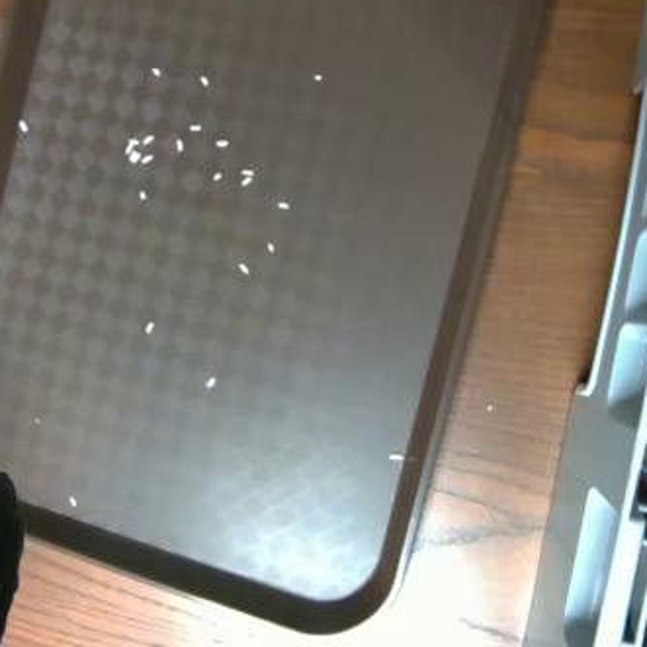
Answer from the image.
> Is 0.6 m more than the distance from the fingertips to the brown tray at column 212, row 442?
yes
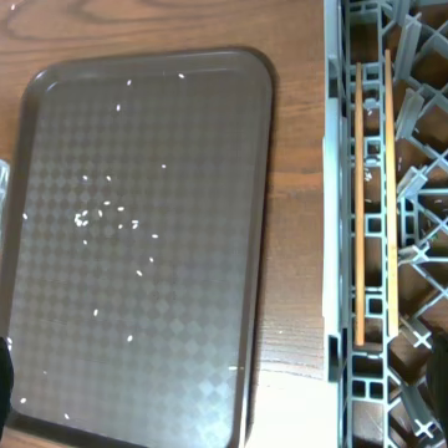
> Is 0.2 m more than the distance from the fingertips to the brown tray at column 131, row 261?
no
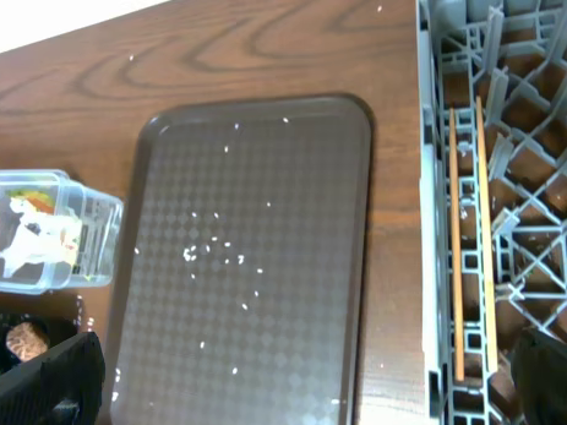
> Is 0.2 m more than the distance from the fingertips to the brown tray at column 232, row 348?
no
